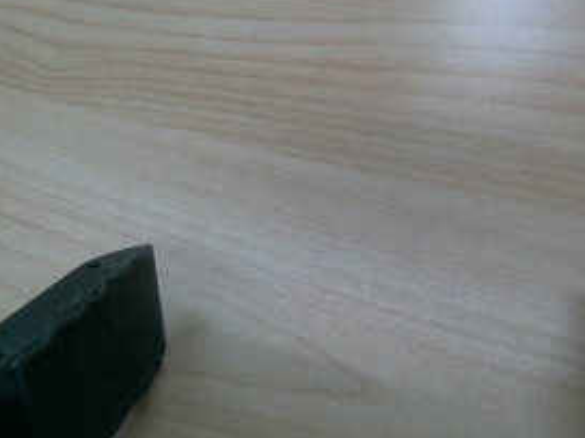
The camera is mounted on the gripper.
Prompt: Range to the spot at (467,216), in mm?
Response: Approximately 107 mm.

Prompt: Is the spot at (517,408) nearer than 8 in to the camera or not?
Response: yes

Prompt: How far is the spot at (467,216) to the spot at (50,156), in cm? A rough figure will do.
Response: I'd say 10 cm.

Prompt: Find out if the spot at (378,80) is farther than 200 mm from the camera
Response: no

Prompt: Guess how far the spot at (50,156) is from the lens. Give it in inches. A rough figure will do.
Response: Looks like 5 in.

